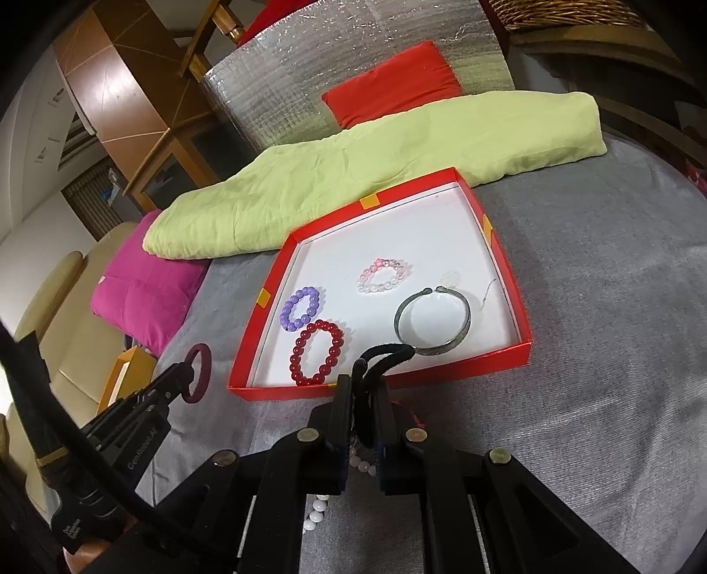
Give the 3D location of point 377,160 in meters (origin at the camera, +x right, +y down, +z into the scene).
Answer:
(0.027, -0.219, 0.351)

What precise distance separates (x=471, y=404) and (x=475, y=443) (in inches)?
1.03

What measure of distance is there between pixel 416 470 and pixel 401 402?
0.12m

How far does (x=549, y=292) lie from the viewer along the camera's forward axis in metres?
0.18

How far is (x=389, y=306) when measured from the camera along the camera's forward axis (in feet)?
0.80

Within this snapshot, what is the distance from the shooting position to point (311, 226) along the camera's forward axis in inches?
15.45

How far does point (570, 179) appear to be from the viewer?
24.2 centimetres

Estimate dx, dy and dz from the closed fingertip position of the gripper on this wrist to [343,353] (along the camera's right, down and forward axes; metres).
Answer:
(-0.014, 0.001, 0.103)

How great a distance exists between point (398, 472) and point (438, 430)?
0.344 feet

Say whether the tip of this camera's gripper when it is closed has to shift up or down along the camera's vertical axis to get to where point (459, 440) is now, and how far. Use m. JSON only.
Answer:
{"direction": "down", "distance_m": 0.044}

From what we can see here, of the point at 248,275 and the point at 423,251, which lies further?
the point at 248,275

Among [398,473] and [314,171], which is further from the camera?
[314,171]

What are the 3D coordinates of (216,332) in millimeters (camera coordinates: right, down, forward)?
(-219, 33, 380)

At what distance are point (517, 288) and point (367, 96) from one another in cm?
79.6

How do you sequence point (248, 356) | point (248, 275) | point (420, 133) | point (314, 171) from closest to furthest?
point (248, 356)
point (420, 133)
point (314, 171)
point (248, 275)

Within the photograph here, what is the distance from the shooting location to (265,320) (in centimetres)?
31.5

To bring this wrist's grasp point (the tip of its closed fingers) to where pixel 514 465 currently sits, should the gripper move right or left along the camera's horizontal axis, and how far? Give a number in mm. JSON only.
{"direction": "right", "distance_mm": 42}

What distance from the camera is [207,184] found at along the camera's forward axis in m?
0.77

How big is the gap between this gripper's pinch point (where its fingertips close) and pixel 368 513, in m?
0.09

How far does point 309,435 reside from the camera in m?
0.07

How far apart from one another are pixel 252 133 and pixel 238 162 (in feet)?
0.43

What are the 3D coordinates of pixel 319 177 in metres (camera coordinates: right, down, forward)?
(-0.063, -0.214, 0.395)

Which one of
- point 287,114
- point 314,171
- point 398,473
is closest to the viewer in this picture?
point 398,473

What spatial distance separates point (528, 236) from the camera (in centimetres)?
22.1

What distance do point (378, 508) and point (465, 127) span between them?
0.45 m

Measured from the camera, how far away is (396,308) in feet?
0.77

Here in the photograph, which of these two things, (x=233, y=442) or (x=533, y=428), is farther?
(x=233, y=442)
